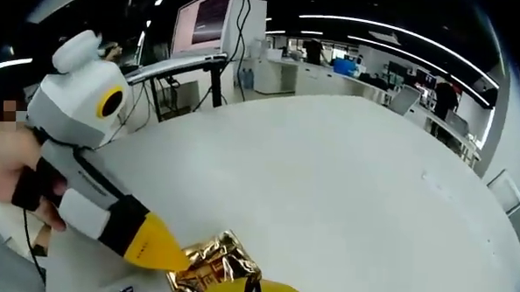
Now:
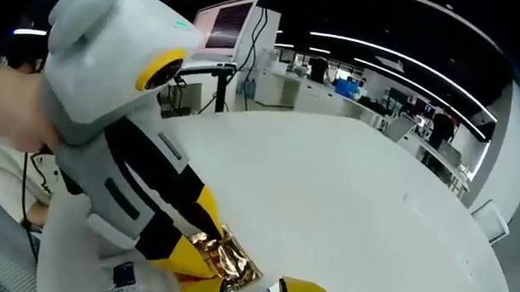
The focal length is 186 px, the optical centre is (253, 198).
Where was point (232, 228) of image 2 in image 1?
[236, 233]
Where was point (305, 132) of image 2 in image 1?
[309, 115]
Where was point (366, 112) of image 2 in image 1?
[368, 88]
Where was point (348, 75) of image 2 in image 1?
[345, 54]
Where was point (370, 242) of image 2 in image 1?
[393, 232]
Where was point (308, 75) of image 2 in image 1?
[304, 58]
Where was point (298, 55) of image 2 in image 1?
[290, 40]
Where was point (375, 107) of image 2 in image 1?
[377, 82]
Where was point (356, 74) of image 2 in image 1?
[352, 52]
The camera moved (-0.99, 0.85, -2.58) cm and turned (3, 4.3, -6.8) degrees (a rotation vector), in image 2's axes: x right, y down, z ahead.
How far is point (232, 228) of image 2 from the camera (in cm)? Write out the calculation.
In image 1: (236, 233)
Lens distortion: small
Corrected for the turn = (236, 233) rotated by (-3, -4.3, 6.8) degrees = (217, 240)
Disparity in x = 217 - 232 = -15 px
Pixels from centre = 217 - 253 = -36 px
Depth = (focal length · move right - pixels from centre · move ahead) / disparity = (186 · (-0.99) - (-36) · (-2.58)) / (-15) = (-184.14 - 92.88) / (-15) = -277.02 / (-15) = 18.5 cm
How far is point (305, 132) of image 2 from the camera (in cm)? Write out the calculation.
In image 1: (309, 115)
Lens distortion: too large to triangulate
Depth ≈ 43.5 cm
